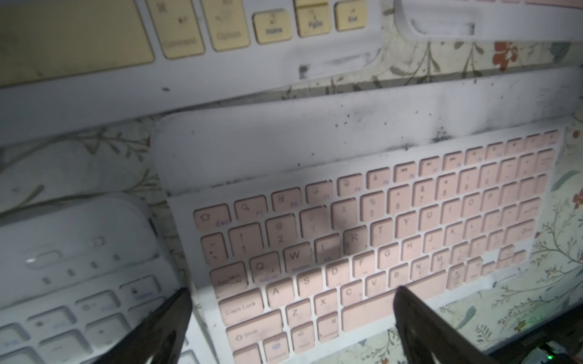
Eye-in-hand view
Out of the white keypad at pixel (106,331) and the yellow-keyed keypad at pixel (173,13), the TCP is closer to the white keypad.
